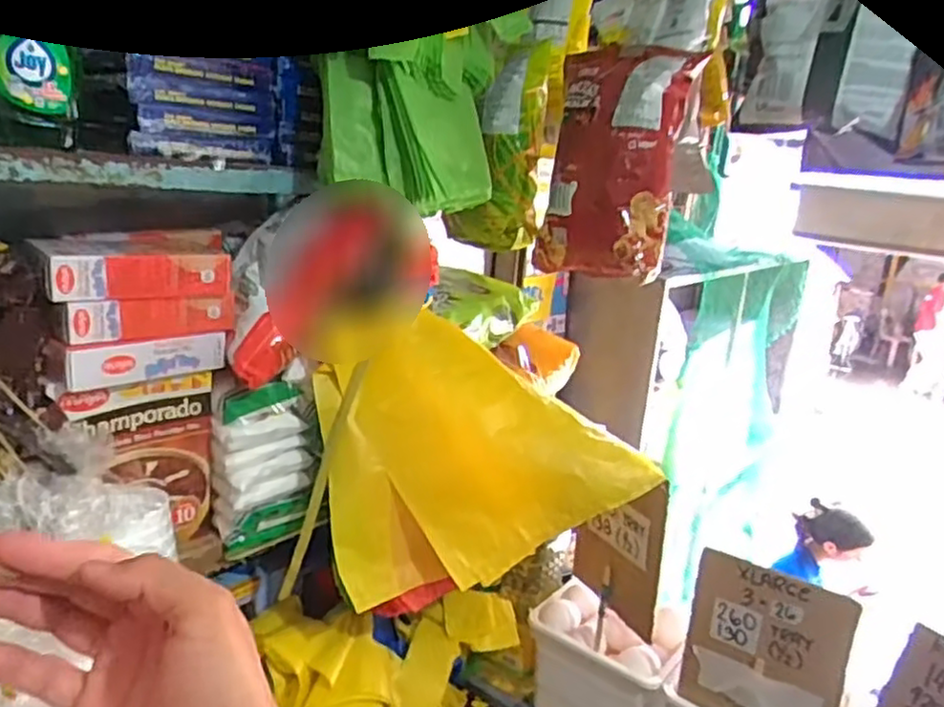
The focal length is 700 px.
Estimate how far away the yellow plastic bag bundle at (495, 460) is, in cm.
75.4
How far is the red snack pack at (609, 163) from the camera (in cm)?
79.5
